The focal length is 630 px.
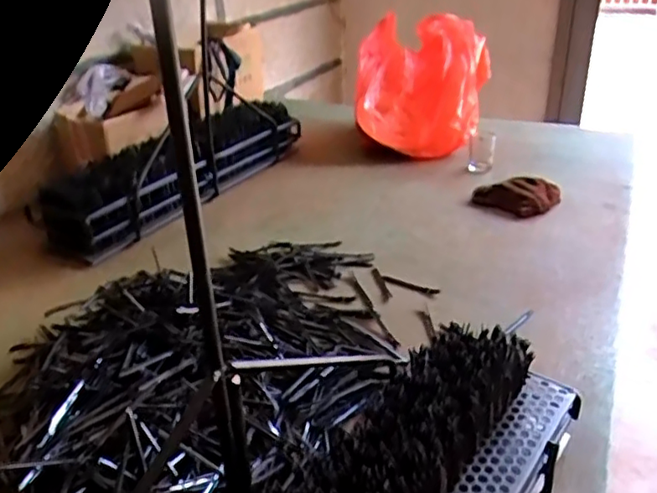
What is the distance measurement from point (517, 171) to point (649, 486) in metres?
0.66

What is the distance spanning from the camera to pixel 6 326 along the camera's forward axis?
808mm

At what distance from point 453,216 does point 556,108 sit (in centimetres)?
74.1

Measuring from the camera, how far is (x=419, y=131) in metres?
1.22

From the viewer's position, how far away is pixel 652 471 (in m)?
1.25

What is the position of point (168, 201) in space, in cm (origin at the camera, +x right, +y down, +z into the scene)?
(-26.6, -7.5, 104.4)

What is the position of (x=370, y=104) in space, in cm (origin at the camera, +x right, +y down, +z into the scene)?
(8.3, -28.0, 123.5)

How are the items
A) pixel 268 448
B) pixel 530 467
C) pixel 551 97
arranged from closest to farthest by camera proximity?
pixel 530 467 → pixel 268 448 → pixel 551 97

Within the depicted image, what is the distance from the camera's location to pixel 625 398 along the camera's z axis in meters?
1.41

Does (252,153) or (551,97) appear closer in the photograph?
(252,153)

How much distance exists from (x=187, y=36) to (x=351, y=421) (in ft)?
3.19

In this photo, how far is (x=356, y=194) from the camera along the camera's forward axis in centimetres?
112.8

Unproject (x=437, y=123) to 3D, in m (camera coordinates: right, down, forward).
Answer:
(0.210, -0.238, 1.212)

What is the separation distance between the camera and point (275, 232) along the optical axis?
107.8cm

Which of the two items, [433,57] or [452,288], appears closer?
[452,288]

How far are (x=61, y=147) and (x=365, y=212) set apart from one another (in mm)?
551

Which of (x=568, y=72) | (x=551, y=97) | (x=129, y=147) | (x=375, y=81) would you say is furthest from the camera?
(x=551, y=97)

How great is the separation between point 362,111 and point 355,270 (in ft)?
1.48

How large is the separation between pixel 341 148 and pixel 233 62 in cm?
31.2

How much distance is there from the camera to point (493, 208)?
1041mm

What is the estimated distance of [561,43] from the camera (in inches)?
55.89

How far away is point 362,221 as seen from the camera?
105.4 cm

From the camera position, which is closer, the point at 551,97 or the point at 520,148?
the point at 520,148
